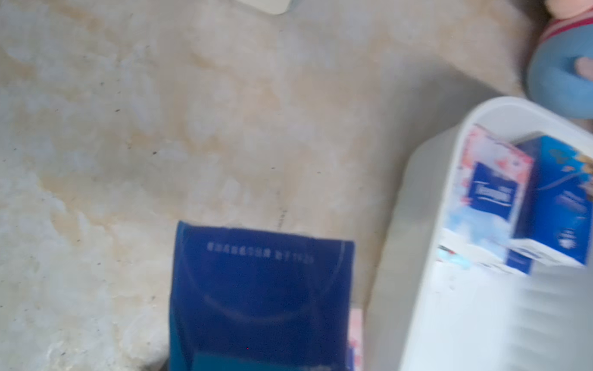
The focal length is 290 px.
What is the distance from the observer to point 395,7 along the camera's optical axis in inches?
11.07

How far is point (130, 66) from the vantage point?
20.0cm

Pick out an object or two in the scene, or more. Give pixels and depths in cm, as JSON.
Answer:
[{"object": "dark blue packet", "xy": [260, 302], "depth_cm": 6.4}]

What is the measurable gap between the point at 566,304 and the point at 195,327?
29.3 centimetres

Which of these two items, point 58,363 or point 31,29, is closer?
point 58,363

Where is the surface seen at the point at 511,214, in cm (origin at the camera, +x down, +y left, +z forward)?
(1.8, -13.5, 20.5)

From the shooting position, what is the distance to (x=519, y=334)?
0.264 metres

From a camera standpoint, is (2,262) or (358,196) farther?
(358,196)

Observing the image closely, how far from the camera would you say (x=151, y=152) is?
0.646 feet

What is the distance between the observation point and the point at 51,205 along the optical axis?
171mm

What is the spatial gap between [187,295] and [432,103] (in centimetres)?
27.6

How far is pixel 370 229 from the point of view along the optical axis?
0.802 ft

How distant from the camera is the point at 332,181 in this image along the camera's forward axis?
0.785 feet

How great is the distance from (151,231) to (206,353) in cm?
15.3

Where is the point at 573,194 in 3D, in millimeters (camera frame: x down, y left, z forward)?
(7, -187, 225)

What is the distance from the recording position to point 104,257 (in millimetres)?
178

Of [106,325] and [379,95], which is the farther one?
[379,95]

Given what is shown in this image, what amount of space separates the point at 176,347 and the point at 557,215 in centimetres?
25.4
